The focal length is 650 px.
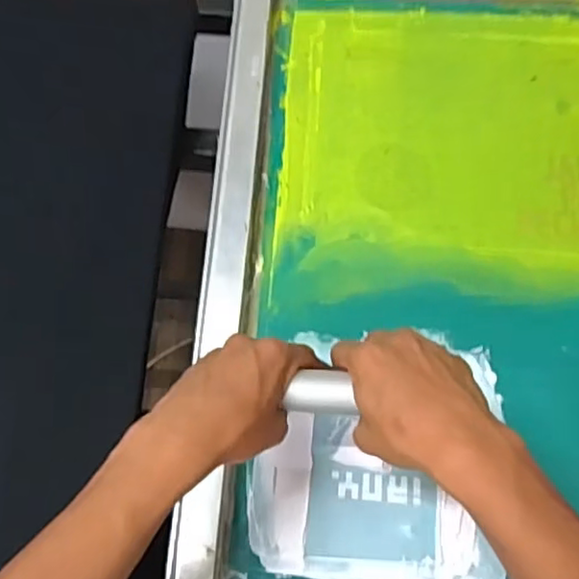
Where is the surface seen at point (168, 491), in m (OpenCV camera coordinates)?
(-0.065, 0.109, 0.330)

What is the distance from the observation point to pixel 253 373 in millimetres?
383

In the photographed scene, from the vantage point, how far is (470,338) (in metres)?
0.564

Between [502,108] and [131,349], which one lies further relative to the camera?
[502,108]

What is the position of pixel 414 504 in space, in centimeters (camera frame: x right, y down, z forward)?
(9.7, 17.2, 50.0)

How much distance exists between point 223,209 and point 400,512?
29.7cm

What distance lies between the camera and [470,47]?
0.699m

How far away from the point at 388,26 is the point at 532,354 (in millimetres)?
369

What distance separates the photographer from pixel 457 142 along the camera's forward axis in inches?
25.51

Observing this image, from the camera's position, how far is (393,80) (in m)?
0.681

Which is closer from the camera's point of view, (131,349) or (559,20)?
(131,349)

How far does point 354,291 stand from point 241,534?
228 mm

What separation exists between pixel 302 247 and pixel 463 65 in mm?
259

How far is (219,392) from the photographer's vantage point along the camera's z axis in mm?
370

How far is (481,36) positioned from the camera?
2.309 feet

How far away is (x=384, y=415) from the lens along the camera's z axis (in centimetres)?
37.8

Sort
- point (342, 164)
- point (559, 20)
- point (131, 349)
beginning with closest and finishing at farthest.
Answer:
point (131, 349), point (342, 164), point (559, 20)

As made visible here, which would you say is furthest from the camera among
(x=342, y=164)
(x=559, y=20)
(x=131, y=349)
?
(x=559, y=20)

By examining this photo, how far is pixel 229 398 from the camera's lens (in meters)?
0.367

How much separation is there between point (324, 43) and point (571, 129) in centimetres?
25.4

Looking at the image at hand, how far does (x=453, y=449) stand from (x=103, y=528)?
0.189 metres

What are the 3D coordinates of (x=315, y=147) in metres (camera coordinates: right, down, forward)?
(0.022, -0.129, 0.642)

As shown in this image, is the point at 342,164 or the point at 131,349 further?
the point at 342,164
